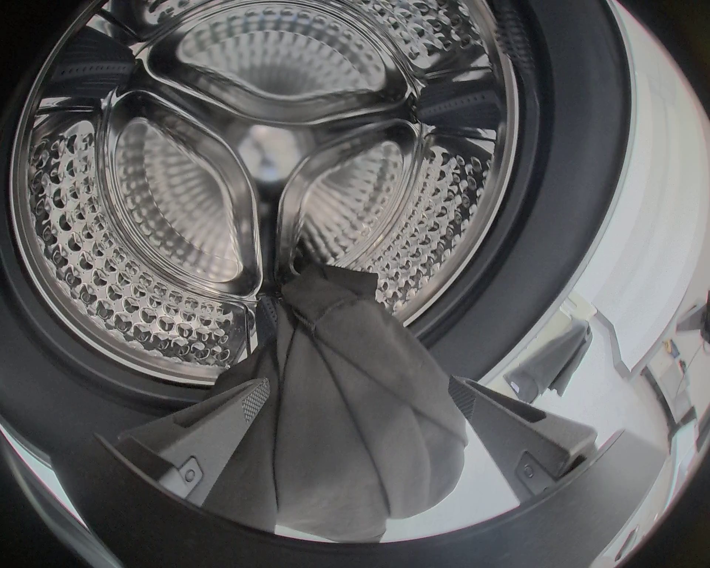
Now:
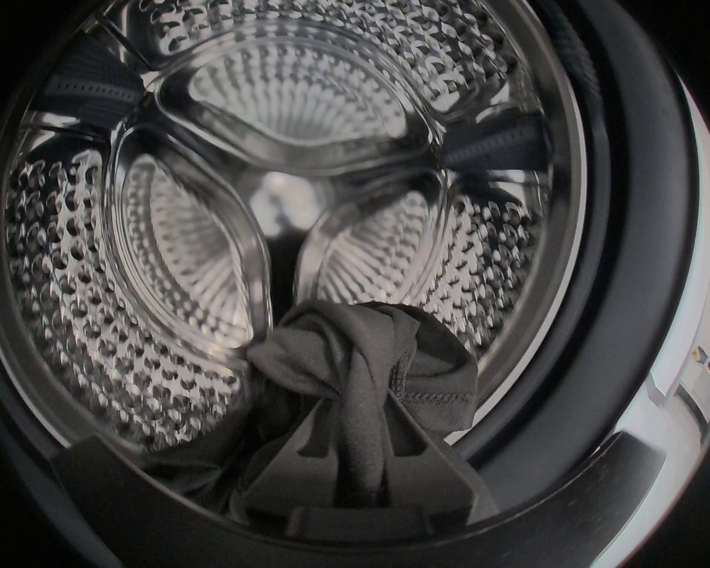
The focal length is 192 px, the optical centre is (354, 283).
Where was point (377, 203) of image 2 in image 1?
[355, 149]
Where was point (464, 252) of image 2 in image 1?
[432, 196]
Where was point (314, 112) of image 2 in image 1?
[297, 67]
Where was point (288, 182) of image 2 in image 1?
[271, 131]
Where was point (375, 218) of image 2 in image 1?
[352, 163]
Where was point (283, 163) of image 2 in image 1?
[267, 116]
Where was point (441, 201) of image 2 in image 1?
[415, 151]
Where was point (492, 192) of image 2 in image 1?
[459, 145]
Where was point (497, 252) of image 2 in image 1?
[459, 196]
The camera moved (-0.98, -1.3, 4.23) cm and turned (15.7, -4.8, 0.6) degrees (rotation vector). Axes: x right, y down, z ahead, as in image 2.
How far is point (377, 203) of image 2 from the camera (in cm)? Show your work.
In image 1: (355, 149)
Lens distortion: too large to triangulate
Depth by eye ≈ 23.7 cm
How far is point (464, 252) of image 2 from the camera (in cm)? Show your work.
In image 1: (432, 196)
Lens distortion: too large to triangulate
Depth by eye ≈ 23.8 cm
